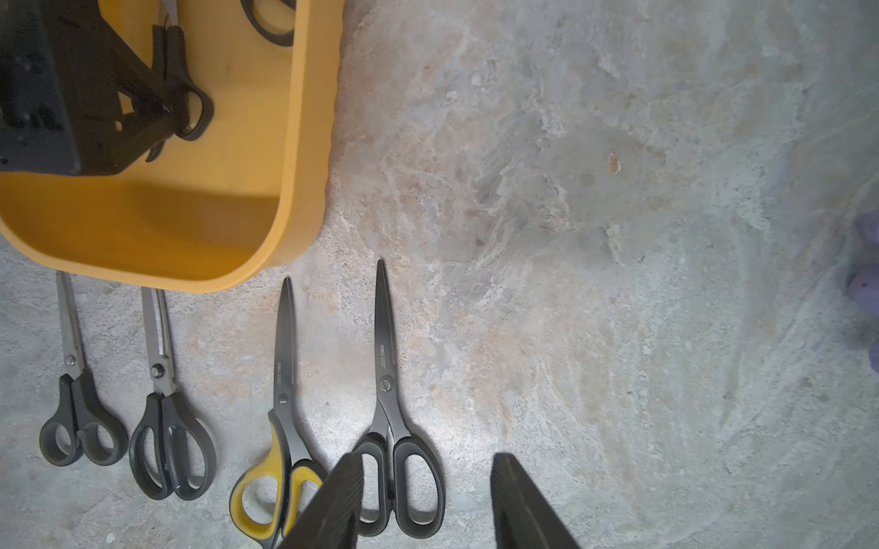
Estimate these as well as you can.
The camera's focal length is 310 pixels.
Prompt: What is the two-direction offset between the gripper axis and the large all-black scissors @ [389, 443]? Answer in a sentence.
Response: In gripper coordinates, pointing the fingers straight at the large all-black scissors @ [389, 443] calls for a shift of 2.6 cm to the left and 9.4 cm down.

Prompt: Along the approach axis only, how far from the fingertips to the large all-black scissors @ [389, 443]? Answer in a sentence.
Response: The axial distance from the jaws to the large all-black scissors @ [389, 443] is 8.3 cm.

